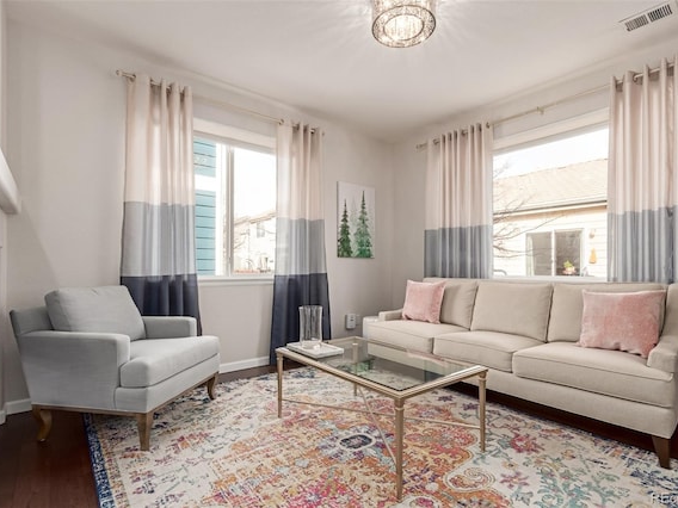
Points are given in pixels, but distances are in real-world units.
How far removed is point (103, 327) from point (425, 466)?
198 cm

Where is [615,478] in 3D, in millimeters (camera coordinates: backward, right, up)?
(-1724, 1227, -998)

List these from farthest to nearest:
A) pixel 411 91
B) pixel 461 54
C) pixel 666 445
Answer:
pixel 411 91, pixel 461 54, pixel 666 445

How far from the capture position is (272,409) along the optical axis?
2.55 meters

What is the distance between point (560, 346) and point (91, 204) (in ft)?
11.0

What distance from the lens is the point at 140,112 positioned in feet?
9.72

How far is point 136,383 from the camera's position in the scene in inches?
79.2

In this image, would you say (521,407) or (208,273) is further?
(208,273)

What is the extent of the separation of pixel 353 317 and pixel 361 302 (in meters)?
0.22

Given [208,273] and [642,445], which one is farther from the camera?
[208,273]

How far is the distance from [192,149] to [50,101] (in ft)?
3.09

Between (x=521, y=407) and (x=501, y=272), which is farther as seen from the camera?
(x=501, y=272)

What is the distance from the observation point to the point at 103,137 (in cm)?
289

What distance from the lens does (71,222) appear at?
9.00 ft

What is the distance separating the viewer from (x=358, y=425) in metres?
2.28

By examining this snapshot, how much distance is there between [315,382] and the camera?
121 inches

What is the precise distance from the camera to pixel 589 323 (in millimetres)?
2486

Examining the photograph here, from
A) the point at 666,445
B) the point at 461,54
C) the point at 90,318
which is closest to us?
the point at 666,445

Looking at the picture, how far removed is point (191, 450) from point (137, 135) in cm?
223

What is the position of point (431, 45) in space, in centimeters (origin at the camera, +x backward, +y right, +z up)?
(-276, 65, 147)

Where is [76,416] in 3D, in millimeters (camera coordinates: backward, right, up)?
(-2455, -1611, -1003)

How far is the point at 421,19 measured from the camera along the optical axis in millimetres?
2230

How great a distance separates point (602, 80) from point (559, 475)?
2.87m
